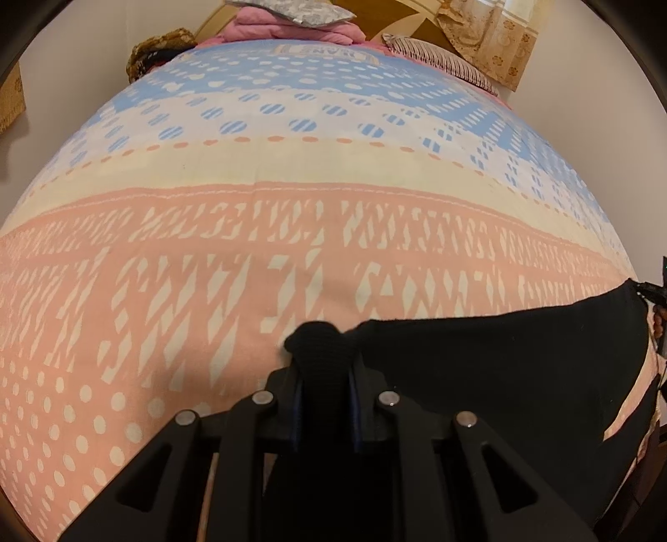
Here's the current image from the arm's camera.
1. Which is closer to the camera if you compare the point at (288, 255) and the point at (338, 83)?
point at (288, 255)
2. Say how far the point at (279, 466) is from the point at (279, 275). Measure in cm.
8.9
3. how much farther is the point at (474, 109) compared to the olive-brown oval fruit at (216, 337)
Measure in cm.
not in frame
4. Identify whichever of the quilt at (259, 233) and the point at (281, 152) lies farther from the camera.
point at (281, 152)
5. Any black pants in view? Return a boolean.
true
